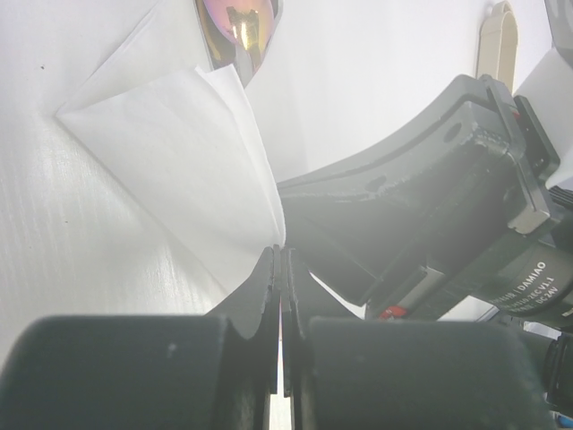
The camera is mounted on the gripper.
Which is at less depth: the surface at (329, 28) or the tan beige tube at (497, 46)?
The surface at (329, 28)
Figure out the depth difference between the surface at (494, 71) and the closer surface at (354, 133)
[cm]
10.4 cm
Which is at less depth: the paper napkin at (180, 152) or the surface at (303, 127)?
The paper napkin at (180, 152)
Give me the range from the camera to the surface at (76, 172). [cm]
14.3 cm
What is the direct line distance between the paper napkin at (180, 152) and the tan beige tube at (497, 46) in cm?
36.3 cm
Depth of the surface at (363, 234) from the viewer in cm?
15.1 cm
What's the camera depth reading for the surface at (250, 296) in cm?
9.2 cm
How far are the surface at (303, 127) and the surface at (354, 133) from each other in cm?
5.0 cm
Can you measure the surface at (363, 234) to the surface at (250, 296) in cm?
7.4 cm
